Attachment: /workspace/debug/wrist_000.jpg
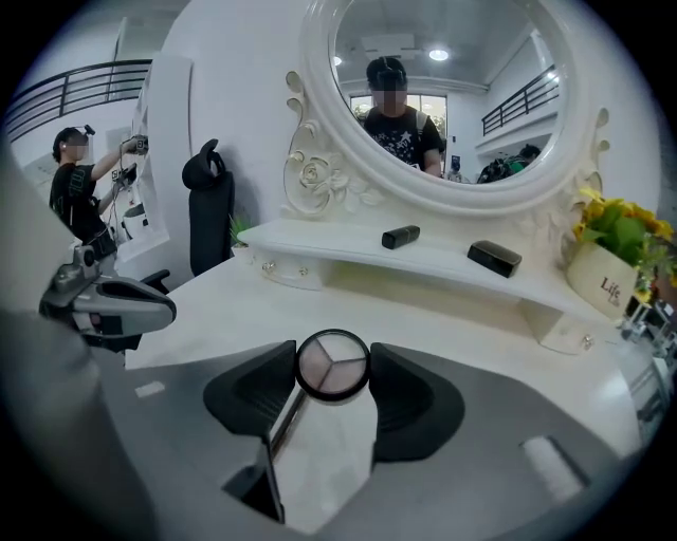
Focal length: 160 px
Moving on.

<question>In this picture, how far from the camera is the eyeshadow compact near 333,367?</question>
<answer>About 89 mm.</answer>
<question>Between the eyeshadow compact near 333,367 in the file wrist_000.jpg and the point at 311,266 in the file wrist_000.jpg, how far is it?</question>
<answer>I get 176 mm.</answer>
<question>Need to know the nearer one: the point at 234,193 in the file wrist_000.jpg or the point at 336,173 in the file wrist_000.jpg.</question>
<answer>The nearer one is the point at 336,173 in the file wrist_000.jpg.</answer>
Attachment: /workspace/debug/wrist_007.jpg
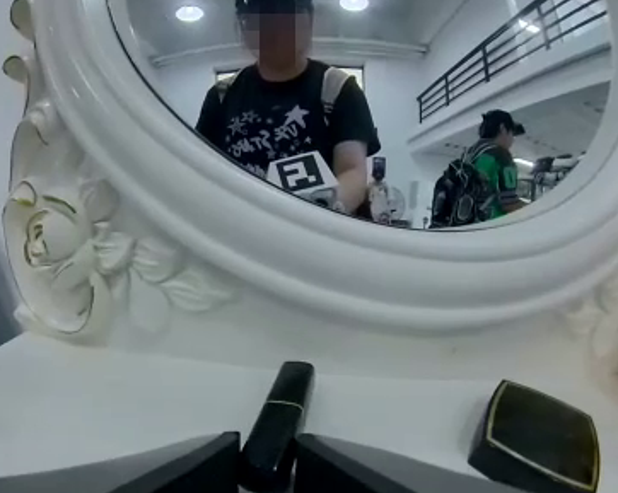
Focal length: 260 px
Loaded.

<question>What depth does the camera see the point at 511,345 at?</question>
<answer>Maybe 143 mm.</answer>
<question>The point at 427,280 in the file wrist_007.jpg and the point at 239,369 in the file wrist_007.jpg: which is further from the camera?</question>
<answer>I think the point at 239,369 in the file wrist_007.jpg.</answer>
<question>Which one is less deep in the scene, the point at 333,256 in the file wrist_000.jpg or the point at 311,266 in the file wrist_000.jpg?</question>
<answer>The point at 333,256 in the file wrist_000.jpg.</answer>
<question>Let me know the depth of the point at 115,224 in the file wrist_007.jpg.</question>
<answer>Its depth is about 146 mm.</answer>
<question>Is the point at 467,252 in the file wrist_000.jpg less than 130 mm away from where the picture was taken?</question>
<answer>No.</answer>
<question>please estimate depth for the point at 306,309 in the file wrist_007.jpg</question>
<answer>The point at 306,309 in the file wrist_007.jpg sits about 147 mm away.</answer>
